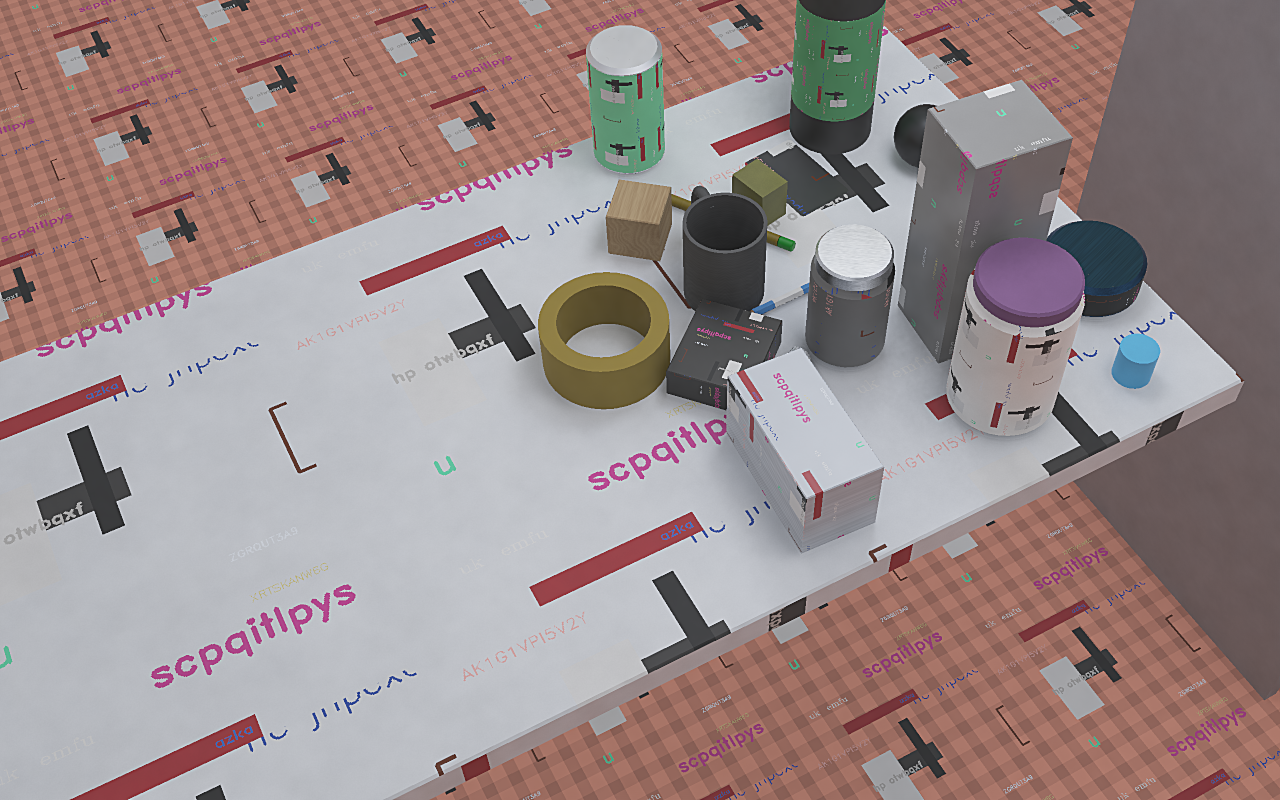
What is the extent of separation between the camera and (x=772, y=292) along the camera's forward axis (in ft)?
4.125

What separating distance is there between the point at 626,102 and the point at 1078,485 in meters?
1.188

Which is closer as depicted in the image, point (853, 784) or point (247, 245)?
point (853, 784)

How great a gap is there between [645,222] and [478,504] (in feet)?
0.943

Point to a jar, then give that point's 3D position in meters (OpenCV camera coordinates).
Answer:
(1015, 335), at (0.269, -0.046, 1.058)

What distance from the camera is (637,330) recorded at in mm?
1234

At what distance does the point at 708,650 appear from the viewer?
1.063 metres

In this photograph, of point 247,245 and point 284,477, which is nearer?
point 284,477

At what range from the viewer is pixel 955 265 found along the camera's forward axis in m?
1.113

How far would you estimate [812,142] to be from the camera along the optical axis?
4.442 ft

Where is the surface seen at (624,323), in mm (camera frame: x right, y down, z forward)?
(-13, -64, 1237)

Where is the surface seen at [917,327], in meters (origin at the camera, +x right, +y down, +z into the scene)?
(0.229, -0.060, 1.218)

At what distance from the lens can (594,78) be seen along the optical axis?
50.20 inches

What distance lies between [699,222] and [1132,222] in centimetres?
81.5

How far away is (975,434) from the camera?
3.801ft

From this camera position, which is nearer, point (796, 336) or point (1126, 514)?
point (796, 336)

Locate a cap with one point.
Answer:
(1135, 361)

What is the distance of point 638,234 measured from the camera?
4.143 ft

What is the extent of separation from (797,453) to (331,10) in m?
2.183
